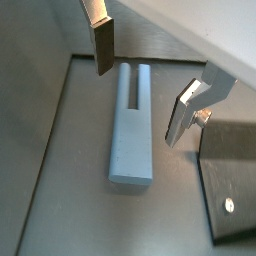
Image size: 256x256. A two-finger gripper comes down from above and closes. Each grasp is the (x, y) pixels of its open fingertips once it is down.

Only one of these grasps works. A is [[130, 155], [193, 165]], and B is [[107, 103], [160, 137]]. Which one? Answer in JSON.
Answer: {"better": "B", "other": "finger_hits_object"}

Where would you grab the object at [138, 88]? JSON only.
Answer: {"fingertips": [[108, 116], [156, 120]]}

